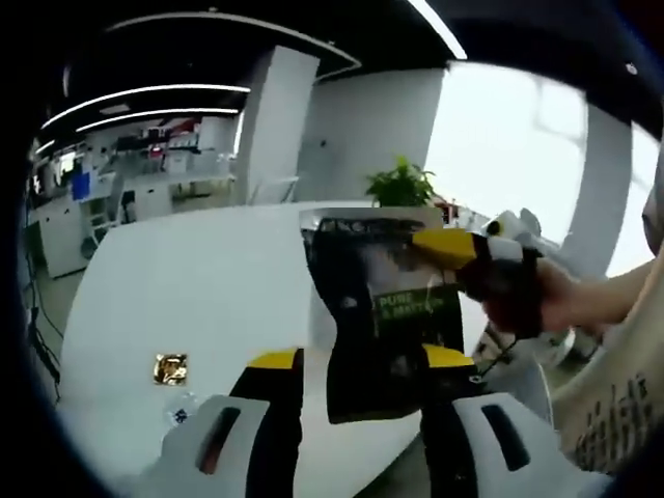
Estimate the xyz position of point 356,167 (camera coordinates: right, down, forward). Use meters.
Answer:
(0.038, -1.208, 2.877)

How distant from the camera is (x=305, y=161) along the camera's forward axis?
331.3cm

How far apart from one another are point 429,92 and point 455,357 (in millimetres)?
2983

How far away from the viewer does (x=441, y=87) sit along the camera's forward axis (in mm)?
1942

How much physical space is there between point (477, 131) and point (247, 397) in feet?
8.776

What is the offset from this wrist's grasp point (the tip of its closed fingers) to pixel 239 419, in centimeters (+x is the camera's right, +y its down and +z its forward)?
(-3.5, 0.4, -7.5)

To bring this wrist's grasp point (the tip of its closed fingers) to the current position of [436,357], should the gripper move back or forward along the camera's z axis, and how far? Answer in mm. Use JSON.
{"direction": "back", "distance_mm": 40}

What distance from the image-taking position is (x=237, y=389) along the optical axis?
0.067 metres

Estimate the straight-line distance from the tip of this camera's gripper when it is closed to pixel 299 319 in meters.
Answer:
0.329

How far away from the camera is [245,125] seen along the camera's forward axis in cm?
224.7

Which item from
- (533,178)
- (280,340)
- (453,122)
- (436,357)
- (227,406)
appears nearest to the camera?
(227,406)

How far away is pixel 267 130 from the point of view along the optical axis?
2261 mm

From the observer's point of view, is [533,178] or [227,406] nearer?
[227,406]

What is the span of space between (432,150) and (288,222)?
2.079 meters

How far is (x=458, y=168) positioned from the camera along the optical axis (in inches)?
83.04

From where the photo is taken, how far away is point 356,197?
2.993 meters

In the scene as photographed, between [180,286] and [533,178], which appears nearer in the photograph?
[180,286]

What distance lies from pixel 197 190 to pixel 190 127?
2061mm

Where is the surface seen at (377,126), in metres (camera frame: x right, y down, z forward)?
(0.314, -1.720, 2.564)

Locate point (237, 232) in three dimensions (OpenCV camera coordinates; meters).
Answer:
(-0.443, -0.083, 0.748)

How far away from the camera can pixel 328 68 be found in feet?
8.778

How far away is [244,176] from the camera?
2450 millimetres

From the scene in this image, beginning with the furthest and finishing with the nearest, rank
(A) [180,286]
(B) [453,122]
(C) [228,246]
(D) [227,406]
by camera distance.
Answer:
(B) [453,122], (C) [228,246], (A) [180,286], (D) [227,406]

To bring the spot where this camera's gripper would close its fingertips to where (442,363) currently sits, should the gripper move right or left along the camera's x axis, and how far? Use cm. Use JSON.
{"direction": "right", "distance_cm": 3.9}

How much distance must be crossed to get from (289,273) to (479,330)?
1.736 ft

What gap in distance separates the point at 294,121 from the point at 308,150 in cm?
78.3

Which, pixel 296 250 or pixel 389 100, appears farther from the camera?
pixel 389 100
